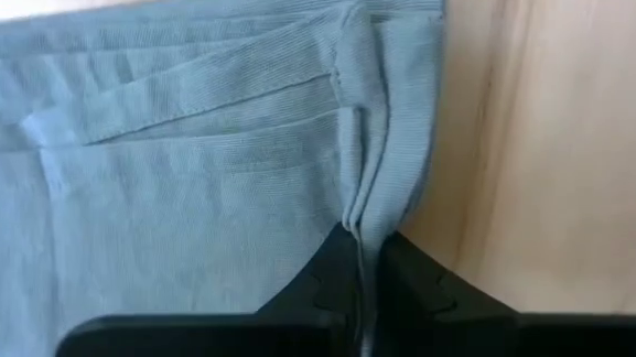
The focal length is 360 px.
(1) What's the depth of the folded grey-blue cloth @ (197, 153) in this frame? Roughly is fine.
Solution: 11 cm
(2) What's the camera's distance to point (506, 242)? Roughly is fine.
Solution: 10 cm
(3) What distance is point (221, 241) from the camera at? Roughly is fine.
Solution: 12 cm
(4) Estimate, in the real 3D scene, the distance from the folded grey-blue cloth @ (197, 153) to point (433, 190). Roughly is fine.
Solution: 7 cm
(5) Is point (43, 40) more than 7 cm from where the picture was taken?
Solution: Yes
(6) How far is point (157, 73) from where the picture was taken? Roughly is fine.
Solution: 11 cm
